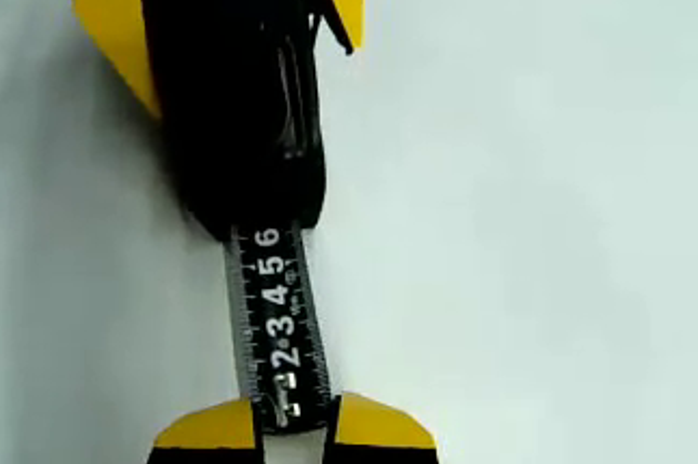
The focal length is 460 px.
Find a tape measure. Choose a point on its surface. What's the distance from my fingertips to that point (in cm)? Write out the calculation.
Where the fingertips would meet: pixel (309, 379), depth ≈ 12.5 cm
Tape measure: pixel (284, 374), depth ≈ 11.6 cm
Ahead = object depth - fingertip depth = 11.6 - 12.5 = -0.9 cm
Right of the fingertips ≈ -0.7 cm
Down from the fingertips ≈ -0.6 cm
Distance = √(ahead² + right² + down²) = √((-0.9)² + (-0.7)² + (-0.6)²) = 1.3 cm
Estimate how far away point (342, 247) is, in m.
0.155
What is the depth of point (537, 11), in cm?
22.0
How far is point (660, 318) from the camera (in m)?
0.131
